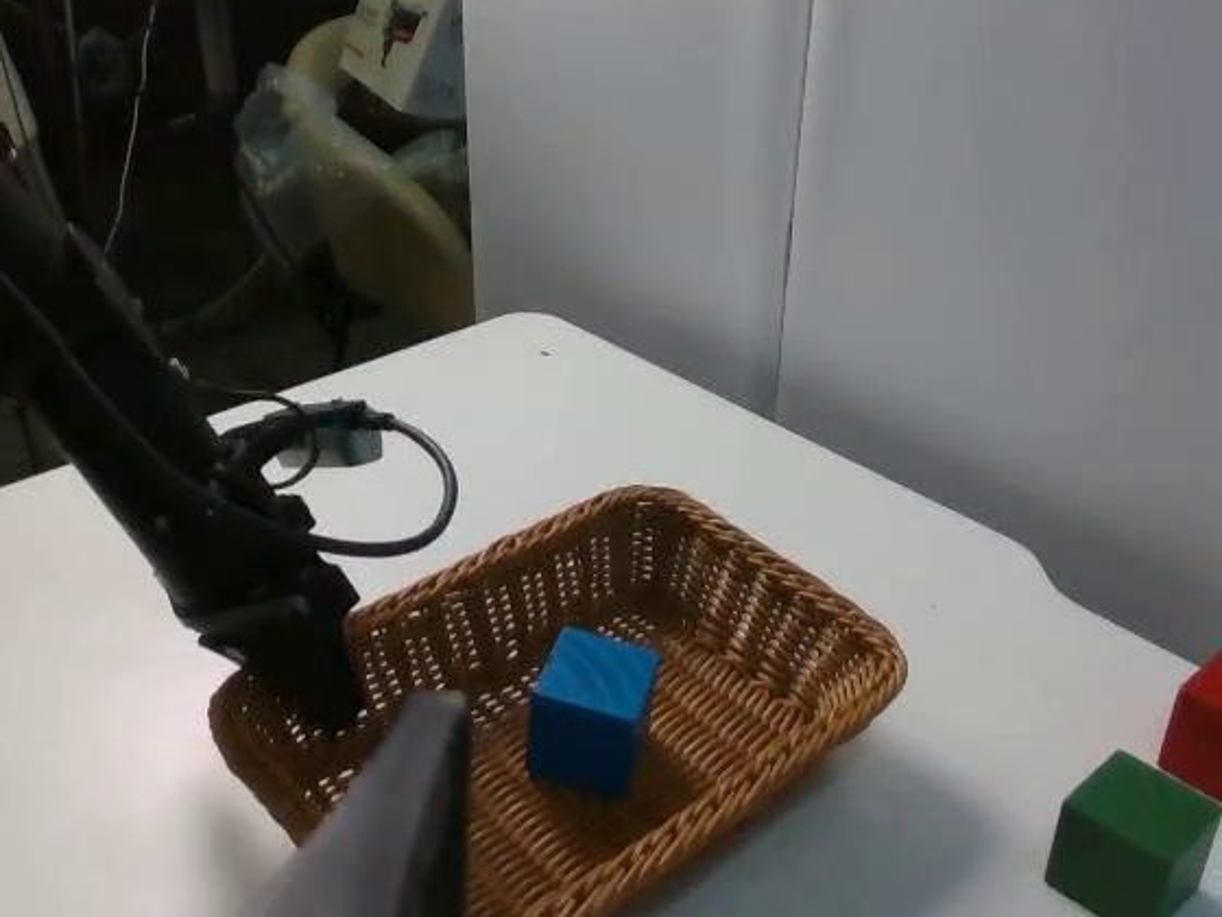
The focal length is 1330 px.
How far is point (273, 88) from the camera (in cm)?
216.6
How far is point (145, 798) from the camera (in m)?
0.651
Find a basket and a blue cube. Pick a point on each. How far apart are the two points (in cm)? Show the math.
Basket: at (786, 623), depth ≈ 68.7 cm
Blue cube: at (590, 704), depth ≈ 60.9 cm
Gap in the image plane ≈ 10.8 cm
Depth gap = 68.7 - 60.9 = 7.8 cm
Total distance = sqrt(gap in the image plane^2 + depth gap^2) = sqrt(10.8^2 + 7.8^2) = 13.3 cm
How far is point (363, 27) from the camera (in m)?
2.172
